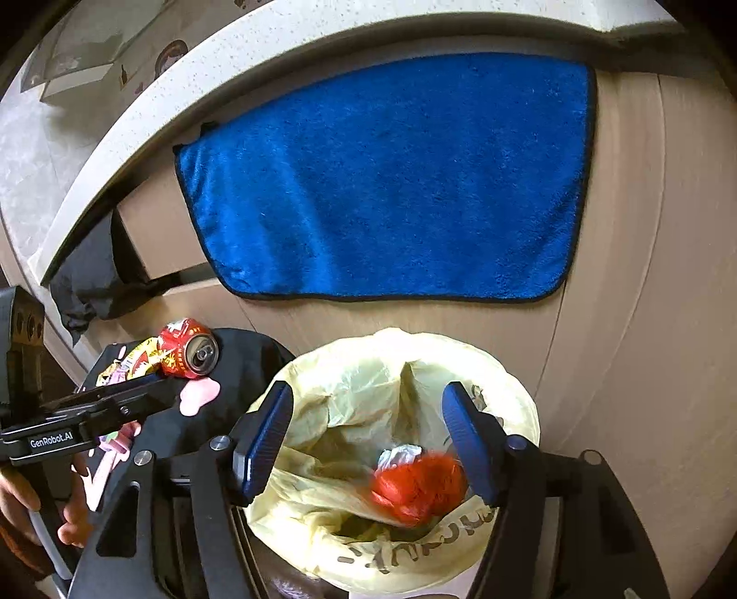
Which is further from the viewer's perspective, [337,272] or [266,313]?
[266,313]

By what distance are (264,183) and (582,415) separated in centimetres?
43.3

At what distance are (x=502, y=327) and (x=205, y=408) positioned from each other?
0.340 metres

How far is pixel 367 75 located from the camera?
149mm

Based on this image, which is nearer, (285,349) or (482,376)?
(482,376)

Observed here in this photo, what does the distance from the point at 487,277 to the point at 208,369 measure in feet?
1.094

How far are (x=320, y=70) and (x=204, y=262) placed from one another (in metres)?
0.250

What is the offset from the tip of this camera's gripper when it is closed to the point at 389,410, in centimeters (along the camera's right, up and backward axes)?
(2.2, -6.5, -14.9)

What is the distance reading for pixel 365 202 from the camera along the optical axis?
0.212 m

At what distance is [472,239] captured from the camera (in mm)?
215

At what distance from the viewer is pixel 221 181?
0.706ft

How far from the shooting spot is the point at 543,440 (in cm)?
38.0

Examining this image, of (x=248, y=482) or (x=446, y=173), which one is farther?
(x=446, y=173)

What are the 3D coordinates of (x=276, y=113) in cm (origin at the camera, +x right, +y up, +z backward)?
(-7.1, 15.5, -17.4)

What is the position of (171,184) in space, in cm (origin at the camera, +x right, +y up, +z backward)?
(-21.1, 13.7, -23.0)

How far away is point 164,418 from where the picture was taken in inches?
10.86

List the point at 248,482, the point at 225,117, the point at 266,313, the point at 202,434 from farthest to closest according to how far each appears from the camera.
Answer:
the point at 266,313 → the point at 202,434 → the point at 225,117 → the point at 248,482

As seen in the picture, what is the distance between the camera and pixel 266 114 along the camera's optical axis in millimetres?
175

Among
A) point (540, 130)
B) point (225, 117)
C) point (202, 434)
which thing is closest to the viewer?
point (540, 130)

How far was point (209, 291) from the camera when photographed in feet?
1.053

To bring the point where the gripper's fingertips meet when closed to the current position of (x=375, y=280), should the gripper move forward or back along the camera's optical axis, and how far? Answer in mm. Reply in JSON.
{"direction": "forward", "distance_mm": 130}

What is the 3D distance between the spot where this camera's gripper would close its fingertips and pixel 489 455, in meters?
0.070

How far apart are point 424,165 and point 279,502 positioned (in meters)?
0.271

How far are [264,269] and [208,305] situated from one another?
13.4cm

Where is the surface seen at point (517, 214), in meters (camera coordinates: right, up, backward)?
(0.119, 0.077, -0.192)

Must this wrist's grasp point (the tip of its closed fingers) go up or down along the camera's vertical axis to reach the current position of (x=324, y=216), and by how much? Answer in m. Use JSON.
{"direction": "up", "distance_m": 0.116}

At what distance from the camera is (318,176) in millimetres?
204
